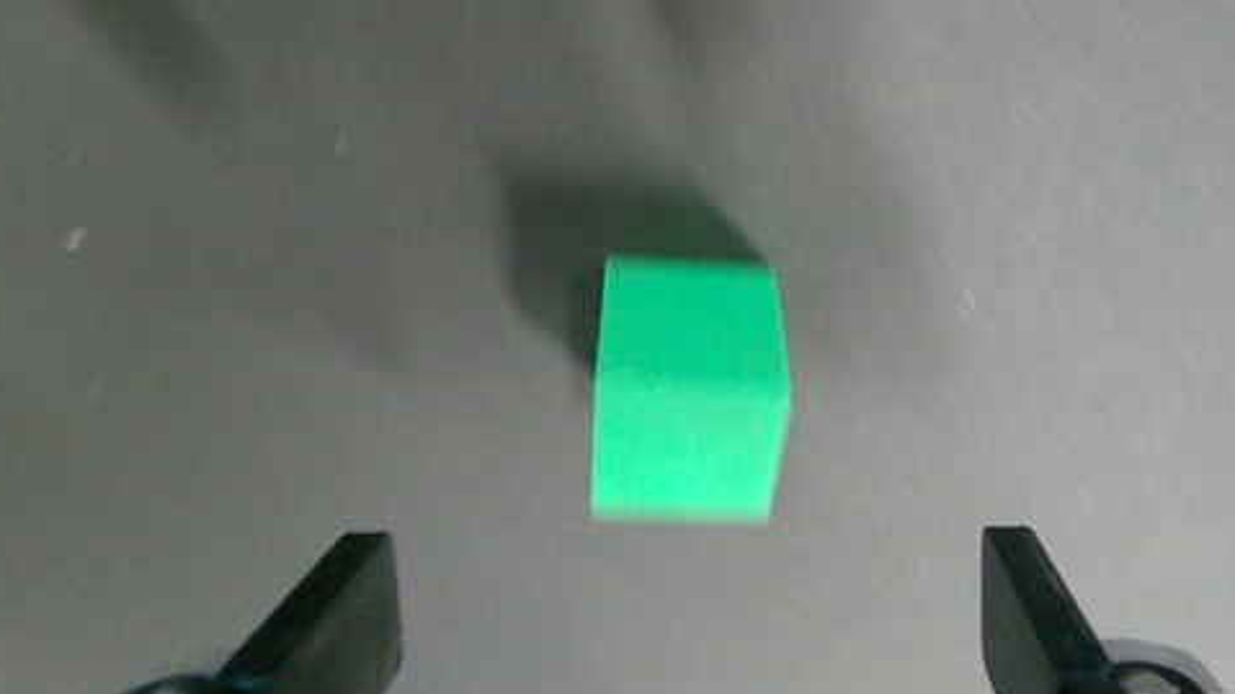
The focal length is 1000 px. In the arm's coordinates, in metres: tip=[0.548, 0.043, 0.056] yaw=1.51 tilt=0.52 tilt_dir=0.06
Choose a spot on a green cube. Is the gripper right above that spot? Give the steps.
Green cube: at (692, 388)
Going straight down, the gripper lands at: (689, 458)
Gap right in the image ~ 0.001 m
Gap up in the image ~ 0.017 m
Image right, in the arm's axes = (cos(yaw), sin(yaw)) = (cos(1.51), sin(1.51)) = (0.061, 0.998)
Image up, in the arm's axes = (-sin(yaw), cos(yaw)) = (-0.998, 0.061)
Move = gap right * image right + gap up * image up = 0.001 * (0.061, 0.998) + 0.017 * (-0.998, 0.061) = (-0.017, 0.002) m
Goal = tip + move = (0.548, 0.043) + (-0.017, 0.002) = (0.531, 0.045) m
Distance to move = sqrt((-0.017)**2 + 0.002**2) = 0.017 m
Lined up (within 0.02 m)? 0.017 < 0.02, so yes
